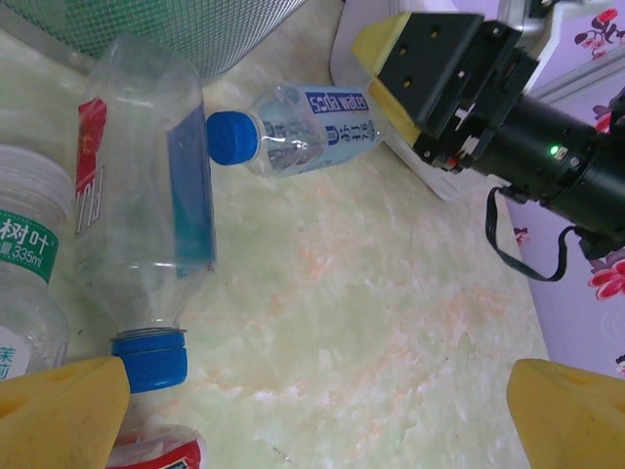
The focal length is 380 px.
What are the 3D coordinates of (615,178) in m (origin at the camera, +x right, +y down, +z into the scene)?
(0.174, -0.032, 0.218)

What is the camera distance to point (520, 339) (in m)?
0.55

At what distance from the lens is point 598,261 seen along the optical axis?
0.65 meters

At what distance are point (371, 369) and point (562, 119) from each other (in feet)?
0.72

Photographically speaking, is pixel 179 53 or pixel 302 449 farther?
pixel 302 449

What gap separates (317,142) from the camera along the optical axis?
0.845 feet

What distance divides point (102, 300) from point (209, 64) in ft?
0.52

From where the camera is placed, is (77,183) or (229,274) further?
(229,274)

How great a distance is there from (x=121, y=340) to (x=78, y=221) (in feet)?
0.19

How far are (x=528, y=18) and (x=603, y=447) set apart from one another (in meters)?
0.25

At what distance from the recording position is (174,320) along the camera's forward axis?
0.17 meters

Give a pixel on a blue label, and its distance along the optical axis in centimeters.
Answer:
(190, 195), 18.1 centimeters

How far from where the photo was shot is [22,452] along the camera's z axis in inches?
2.45

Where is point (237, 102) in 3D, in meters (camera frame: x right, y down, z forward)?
(-0.057, -0.101, 0.294)

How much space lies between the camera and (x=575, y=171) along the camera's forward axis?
0.738ft

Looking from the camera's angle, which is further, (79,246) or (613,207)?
(613,207)

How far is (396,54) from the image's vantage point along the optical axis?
0.20 meters

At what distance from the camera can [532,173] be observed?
234 millimetres
